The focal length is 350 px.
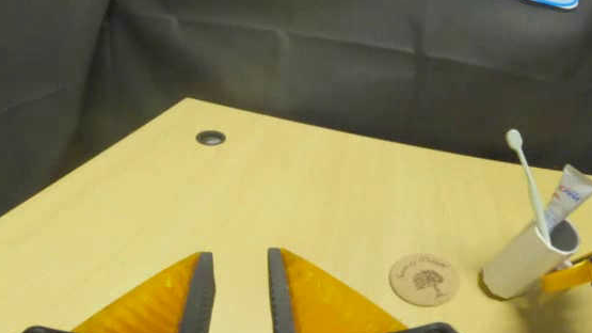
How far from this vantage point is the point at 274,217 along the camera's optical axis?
0.528m

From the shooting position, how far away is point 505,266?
1.241 feet

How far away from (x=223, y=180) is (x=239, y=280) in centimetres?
23.6

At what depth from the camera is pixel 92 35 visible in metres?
0.925

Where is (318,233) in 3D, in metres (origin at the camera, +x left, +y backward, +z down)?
(-0.035, -0.509, 0.115)

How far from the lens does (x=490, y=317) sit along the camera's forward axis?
362 mm

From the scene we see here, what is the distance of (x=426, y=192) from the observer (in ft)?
2.040

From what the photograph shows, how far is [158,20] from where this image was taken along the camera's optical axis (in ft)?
3.014

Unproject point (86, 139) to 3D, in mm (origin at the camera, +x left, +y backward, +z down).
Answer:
(763, -1086, -85)

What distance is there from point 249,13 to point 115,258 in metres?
0.774

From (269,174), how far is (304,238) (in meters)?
0.179

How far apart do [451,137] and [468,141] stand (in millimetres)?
52

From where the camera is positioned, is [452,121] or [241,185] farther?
[452,121]

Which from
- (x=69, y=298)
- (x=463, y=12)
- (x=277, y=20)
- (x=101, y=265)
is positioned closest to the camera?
(x=69, y=298)

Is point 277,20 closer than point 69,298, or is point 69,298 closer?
point 69,298

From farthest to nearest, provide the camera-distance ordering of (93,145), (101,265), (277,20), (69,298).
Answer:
1. (93,145)
2. (277,20)
3. (101,265)
4. (69,298)

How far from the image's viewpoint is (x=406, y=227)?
20.95 inches

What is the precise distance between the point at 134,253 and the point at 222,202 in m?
0.174

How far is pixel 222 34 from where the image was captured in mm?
888

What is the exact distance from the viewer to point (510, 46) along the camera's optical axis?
699 mm

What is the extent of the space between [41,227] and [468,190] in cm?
75.4

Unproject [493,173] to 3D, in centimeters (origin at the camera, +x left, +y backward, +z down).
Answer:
(-45.1, -69.2, 4.0)
